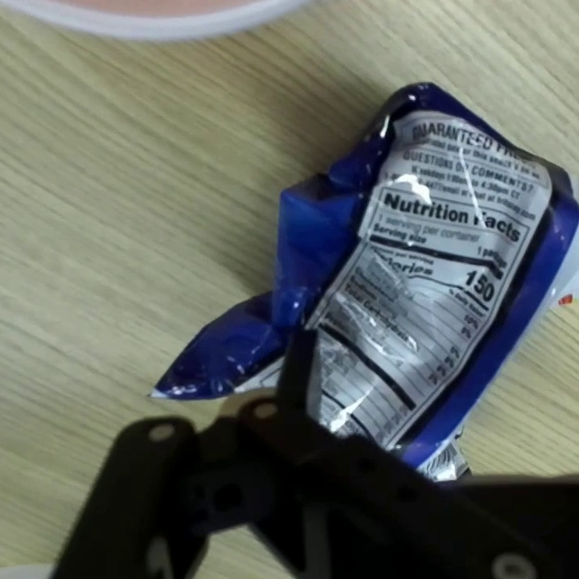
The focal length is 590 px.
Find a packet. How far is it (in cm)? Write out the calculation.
Location: (446, 236)
Edge pixels: (289, 188), (480, 394)
Apparent size = √((480 - 289)² + (394 - 188)²) = 281 px
Physical size ≈ 7.9 cm
Depth = focal length · physical size / apparent size = 590 · 7.9 / 281 = 16.6 cm
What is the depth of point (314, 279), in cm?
16.1
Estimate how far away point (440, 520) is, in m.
0.079
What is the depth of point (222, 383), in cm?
16.5
